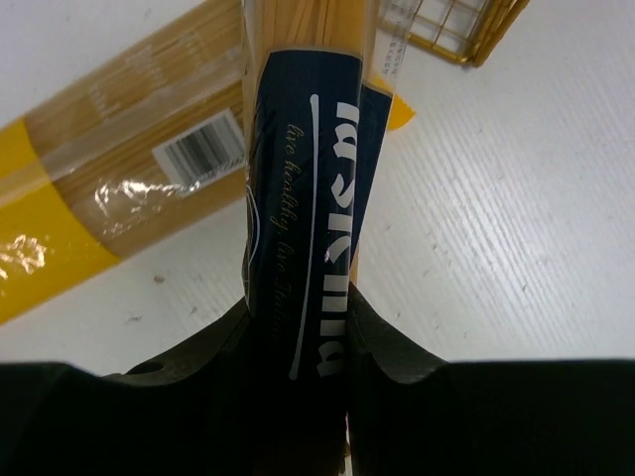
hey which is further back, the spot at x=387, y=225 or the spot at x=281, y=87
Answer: The spot at x=387, y=225 is deeper.
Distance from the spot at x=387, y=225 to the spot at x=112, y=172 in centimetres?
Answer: Somewhere around 12.8cm.
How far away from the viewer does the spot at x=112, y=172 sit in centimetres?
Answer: Roughly 16.9cm.
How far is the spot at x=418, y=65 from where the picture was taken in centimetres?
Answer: 18.2cm.
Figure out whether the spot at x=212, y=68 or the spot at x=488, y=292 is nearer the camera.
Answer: That would be the spot at x=212, y=68.
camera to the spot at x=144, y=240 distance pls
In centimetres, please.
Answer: I'd estimate 18.8cm.
